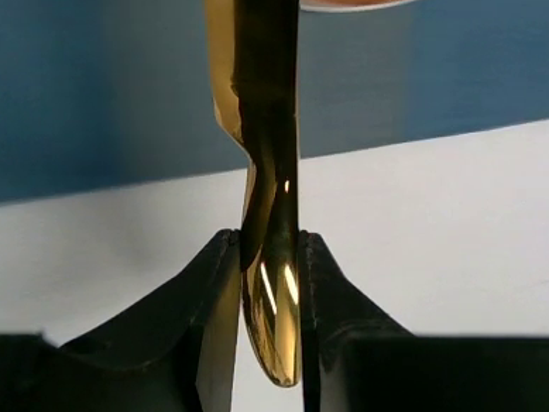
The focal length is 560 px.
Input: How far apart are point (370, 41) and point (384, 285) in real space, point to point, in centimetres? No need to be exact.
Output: About 15 centimetres
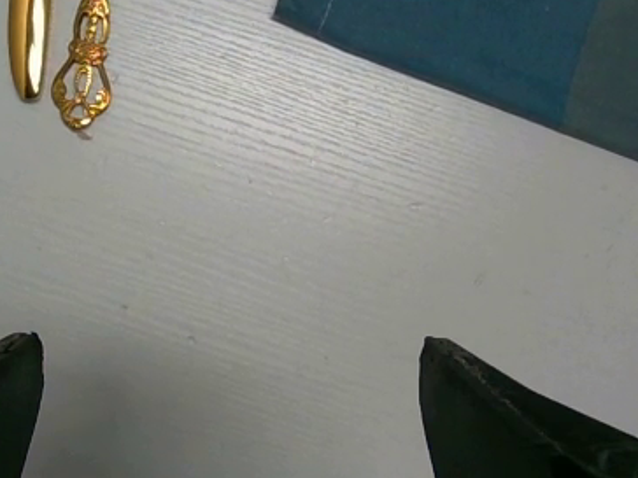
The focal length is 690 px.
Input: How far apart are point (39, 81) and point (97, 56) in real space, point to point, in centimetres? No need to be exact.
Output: About 3 centimetres
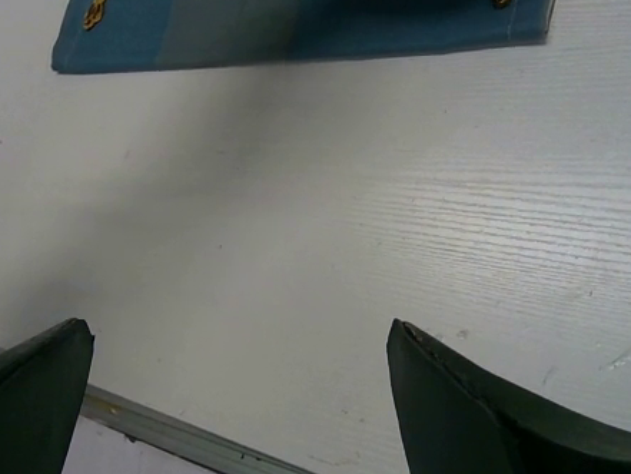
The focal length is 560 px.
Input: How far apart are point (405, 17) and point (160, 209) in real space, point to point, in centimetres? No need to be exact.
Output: About 24 centimetres
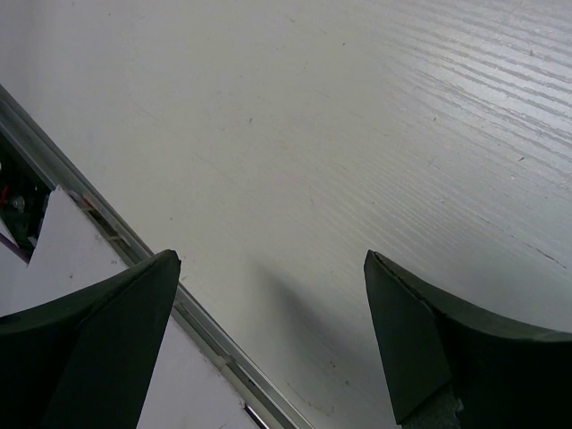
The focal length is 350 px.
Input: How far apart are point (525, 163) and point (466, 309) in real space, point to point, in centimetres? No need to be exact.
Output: About 9 centimetres
